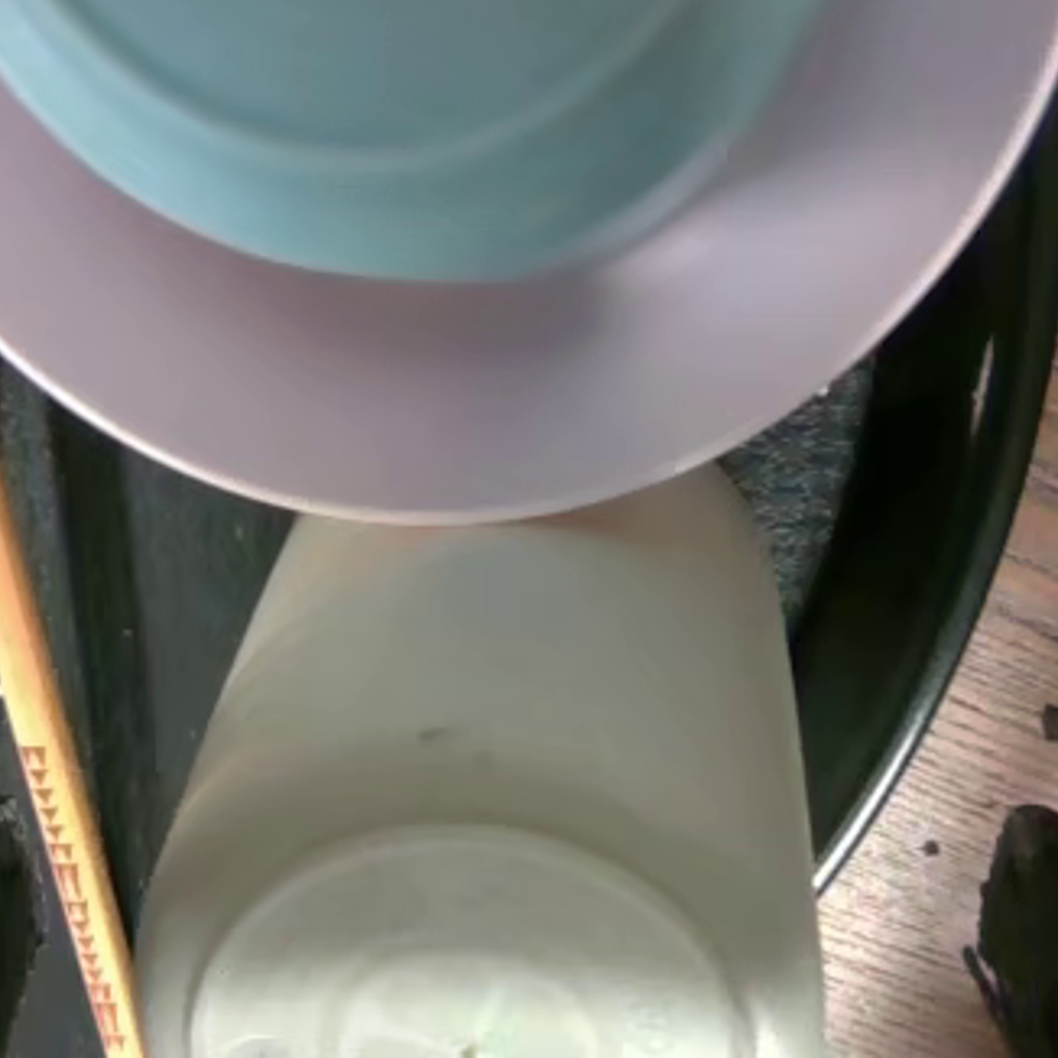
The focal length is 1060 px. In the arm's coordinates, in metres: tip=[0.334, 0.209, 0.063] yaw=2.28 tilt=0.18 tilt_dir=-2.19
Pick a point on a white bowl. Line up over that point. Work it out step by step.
White bowl: pixel (400, 404)
Spot straight below the gripper: (507, 856)
Offset right in the picture ≈ -0.014 m
Offset up in the picture ≈ 0.034 m
Picture right, in the arm's axes = (cos(yaw), sin(yaw)) = (cos(2.28), sin(2.28)) = (-0.651, 0.759)
Picture up, in the arm's axes = (-sin(yaw), cos(yaw)) = (-0.759, -0.651)
Move = offset right * picture right + offset up * picture up = -0.014 * (-0.651, 0.759) + 0.034 * (-0.759, -0.651) = (-0.017, -0.033) m
Goal = tip + move = (0.334, 0.209) + (-0.017, -0.033) = (0.317, 0.176) m
Length of the move = sqrt((-0.017)^2 + (-0.033)^2) = 0.037 m
Lined up before the move (within 0.02 m)? 0.037 >= 0.02, so no
